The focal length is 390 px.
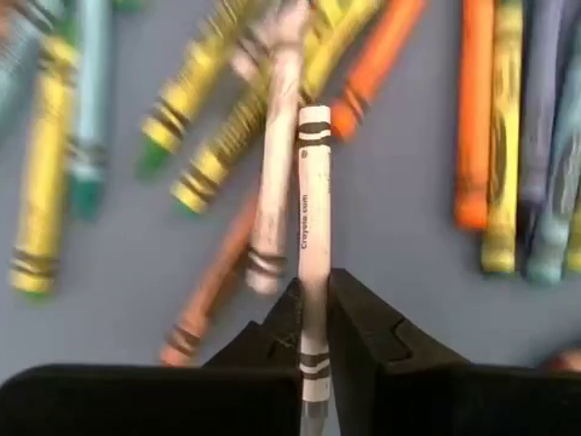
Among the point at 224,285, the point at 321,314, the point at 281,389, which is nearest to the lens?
the point at 281,389

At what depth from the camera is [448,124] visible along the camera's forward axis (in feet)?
0.418

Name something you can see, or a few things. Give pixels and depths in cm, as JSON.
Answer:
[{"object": "white crayon", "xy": [312, 230], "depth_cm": 10.3}]

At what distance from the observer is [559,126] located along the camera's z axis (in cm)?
12.3

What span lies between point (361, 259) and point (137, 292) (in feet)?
0.235

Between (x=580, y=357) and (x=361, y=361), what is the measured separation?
9.5 cm

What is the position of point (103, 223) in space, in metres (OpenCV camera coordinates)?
(-0.060, 0.002, 0.121)

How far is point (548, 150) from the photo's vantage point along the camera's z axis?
122 mm

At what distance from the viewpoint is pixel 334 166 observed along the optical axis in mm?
125

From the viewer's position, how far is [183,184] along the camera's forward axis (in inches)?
4.67

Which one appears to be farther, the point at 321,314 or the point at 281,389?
the point at 321,314

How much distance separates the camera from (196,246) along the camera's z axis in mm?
122

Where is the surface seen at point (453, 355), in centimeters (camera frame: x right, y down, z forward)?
(2.6, 2.2, 6.5)

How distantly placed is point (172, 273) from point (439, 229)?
8.5 cm

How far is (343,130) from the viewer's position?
0.122m

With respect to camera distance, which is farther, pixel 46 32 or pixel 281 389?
pixel 46 32

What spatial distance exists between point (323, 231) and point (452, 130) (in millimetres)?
58

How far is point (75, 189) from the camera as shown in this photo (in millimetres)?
116
